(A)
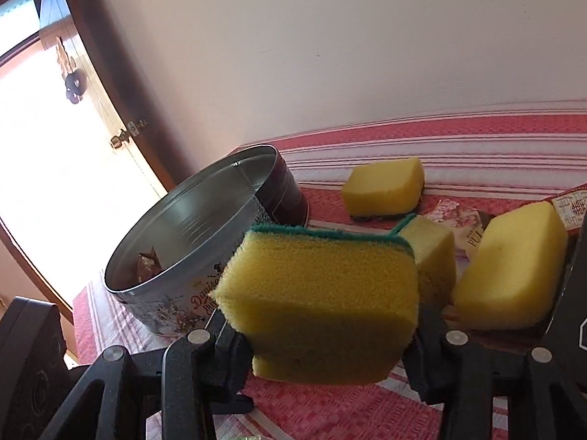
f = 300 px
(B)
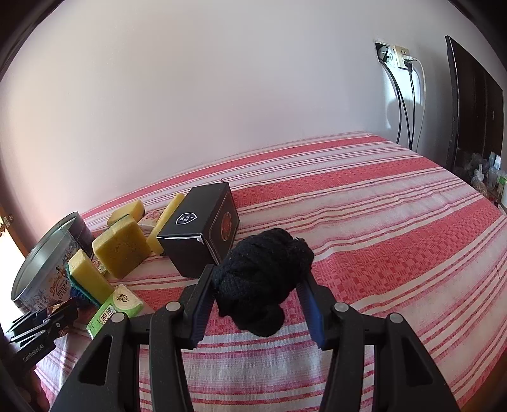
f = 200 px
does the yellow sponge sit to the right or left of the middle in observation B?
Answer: left
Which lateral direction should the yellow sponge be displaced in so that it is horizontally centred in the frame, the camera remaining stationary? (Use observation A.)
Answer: left
